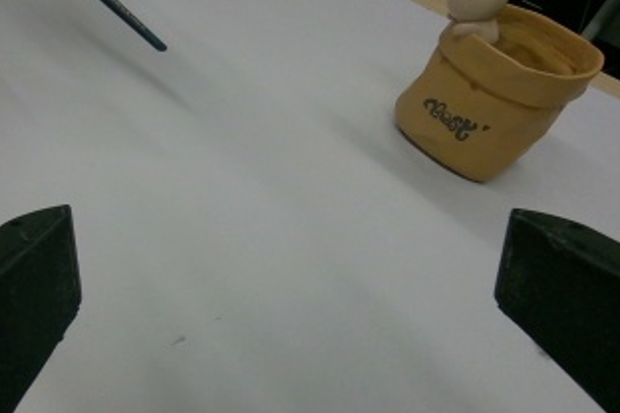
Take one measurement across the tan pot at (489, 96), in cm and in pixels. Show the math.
Real size ≈ 7.7 cm
Edges: (442, 32), (543, 133)
Apparent size = √((543 − 442)² + (133 − 32)²) = 143 px
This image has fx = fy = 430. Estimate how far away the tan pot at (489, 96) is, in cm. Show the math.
Depth = focal length × real size ÷ apparent size = 430 × 7.7 ÷ 143 = 23.2 cm
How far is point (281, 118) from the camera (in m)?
0.281
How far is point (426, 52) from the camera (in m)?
0.359
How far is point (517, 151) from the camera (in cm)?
24.2
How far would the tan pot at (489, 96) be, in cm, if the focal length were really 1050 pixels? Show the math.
Depth = focal length × real size ÷ apparent size = 1050 × 7.7 ÷ 143 = 56.5 cm
